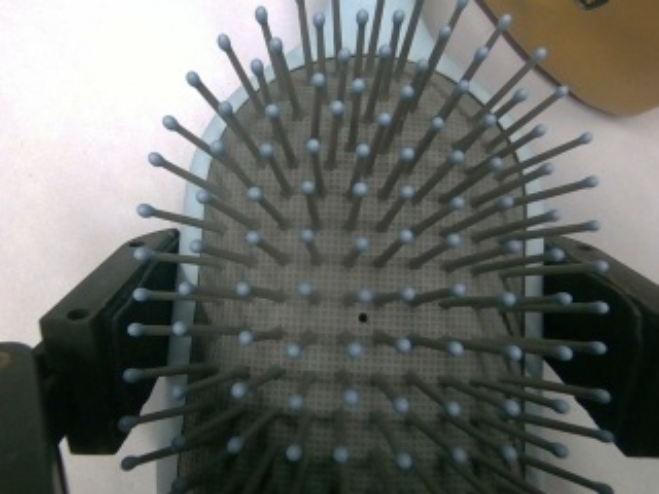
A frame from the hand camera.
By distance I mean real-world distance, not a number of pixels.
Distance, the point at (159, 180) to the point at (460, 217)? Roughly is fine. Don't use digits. seven centimetres
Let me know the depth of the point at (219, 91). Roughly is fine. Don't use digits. eleven centimetres
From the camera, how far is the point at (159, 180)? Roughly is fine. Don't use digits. ten centimetres
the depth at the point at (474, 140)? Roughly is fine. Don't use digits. eight centimetres
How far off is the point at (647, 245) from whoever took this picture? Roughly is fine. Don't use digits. eleven centimetres
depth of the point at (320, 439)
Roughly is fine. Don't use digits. seven centimetres
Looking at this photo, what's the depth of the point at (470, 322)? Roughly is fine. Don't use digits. eight centimetres
